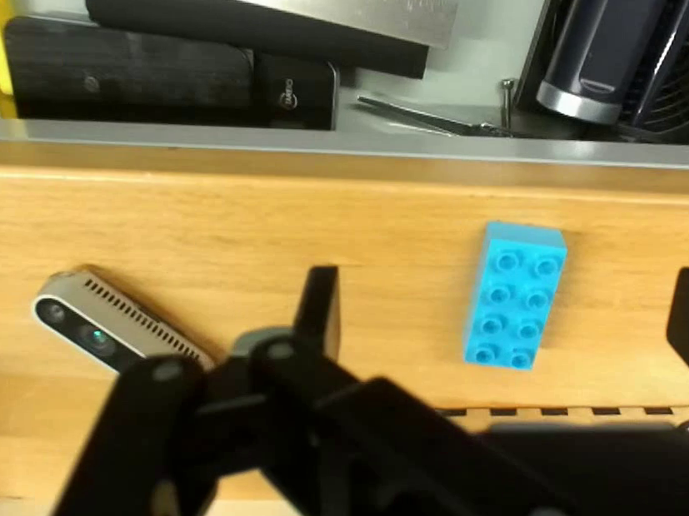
Input: Depth of the point at 480,327 from the viewer? Tell me briefly.
Output: The depth of the point at 480,327 is 0.259 m.
Input: the depth at the point at 148,344? Tell me briefly.
Output: The camera sees the point at 148,344 at a depth of 0.290 m.
Input: Where along the depth axis is the point at 58,82, counting from the camera? Tell me briefly.
Output: The estimated depth of the point at 58,82 from the camera is 0.389 m.
Input: So how far away from us is the point at 106,456 in this picture? Tell me briefly.
Output: From where the picture was taken, the point at 106,456 is about 0.089 m away.
